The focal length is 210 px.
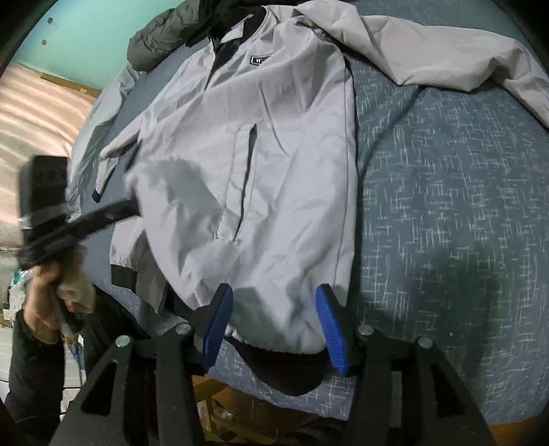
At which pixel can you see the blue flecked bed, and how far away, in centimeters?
(446,206), 11.8 centimeters

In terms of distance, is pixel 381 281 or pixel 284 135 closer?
pixel 381 281

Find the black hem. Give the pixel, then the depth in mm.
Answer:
[285, 367], 129 mm

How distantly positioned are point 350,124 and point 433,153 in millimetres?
81

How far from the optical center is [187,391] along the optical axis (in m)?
0.05

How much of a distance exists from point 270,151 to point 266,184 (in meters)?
0.04

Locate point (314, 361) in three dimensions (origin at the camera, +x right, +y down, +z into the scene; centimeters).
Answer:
(3.2, 9.4, 13.1)

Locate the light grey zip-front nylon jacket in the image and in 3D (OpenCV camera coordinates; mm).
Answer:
[261, 165], at (-10, -69, 208)

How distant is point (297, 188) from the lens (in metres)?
0.17

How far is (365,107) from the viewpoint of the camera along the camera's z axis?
0.17 metres

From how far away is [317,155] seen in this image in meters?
0.17

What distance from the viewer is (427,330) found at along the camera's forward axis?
107mm

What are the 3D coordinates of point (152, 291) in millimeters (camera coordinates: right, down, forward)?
(-164, 81, 249)

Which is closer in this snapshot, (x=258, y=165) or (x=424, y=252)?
(x=424, y=252)

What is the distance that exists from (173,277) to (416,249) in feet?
0.62

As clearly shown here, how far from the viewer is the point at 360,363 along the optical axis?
0.06m

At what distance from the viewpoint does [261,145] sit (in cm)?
21.4

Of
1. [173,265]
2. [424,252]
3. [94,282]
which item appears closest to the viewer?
[424,252]

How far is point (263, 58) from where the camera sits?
245mm

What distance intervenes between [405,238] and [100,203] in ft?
2.66
